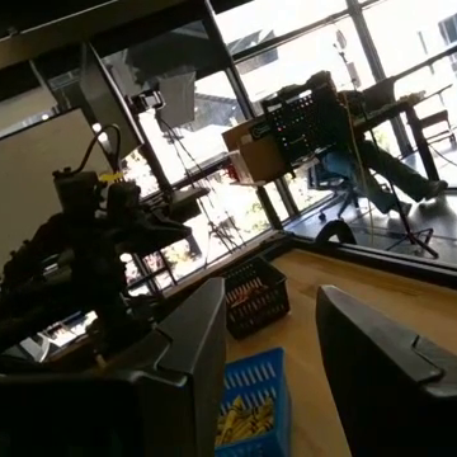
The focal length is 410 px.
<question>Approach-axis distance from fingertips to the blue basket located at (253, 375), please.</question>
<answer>23 cm</answer>
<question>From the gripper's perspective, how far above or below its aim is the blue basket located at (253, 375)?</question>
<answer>22 cm down</answer>
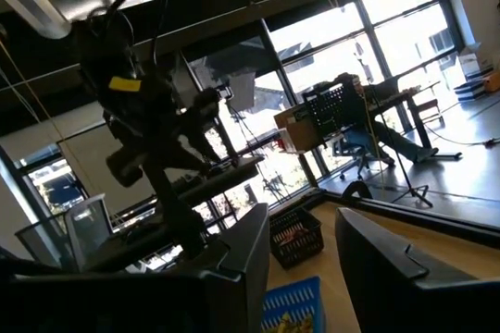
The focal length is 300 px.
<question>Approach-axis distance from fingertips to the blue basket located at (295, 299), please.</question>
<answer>21 cm</answer>
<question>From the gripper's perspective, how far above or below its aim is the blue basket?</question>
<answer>25 cm down</answer>
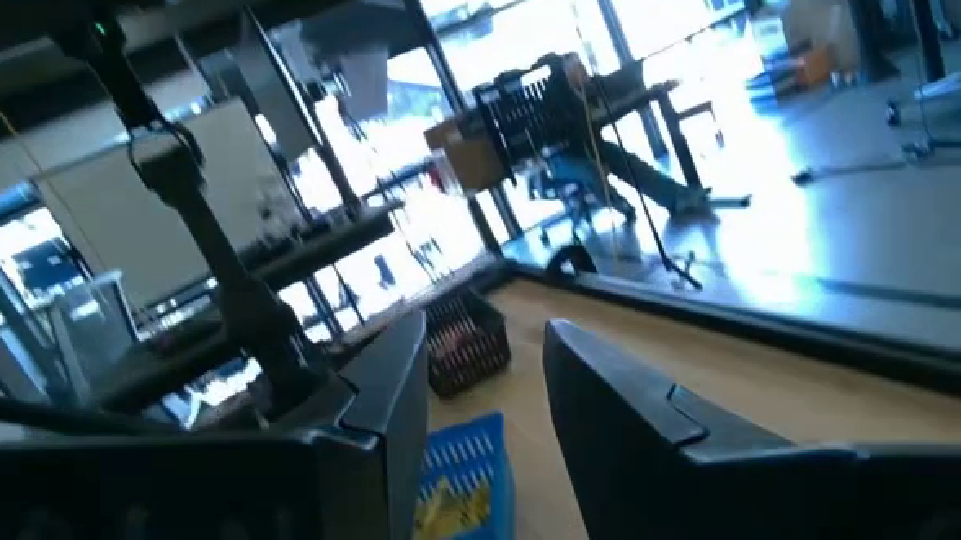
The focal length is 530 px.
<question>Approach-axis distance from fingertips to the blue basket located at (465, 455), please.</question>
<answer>22 cm</answer>
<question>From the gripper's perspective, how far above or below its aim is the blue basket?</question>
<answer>23 cm down</answer>
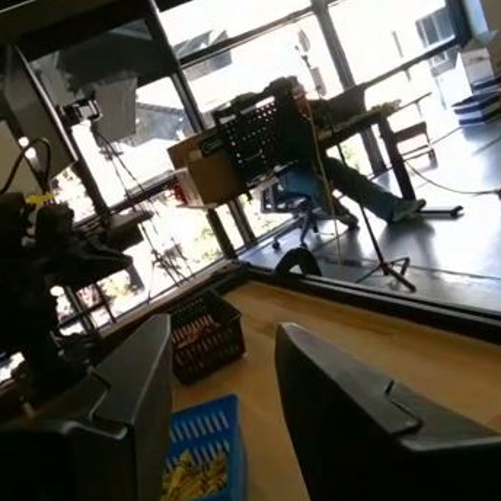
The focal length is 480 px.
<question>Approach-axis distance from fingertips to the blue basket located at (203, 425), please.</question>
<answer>23 cm</answer>
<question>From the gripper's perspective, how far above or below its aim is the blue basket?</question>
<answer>22 cm down</answer>
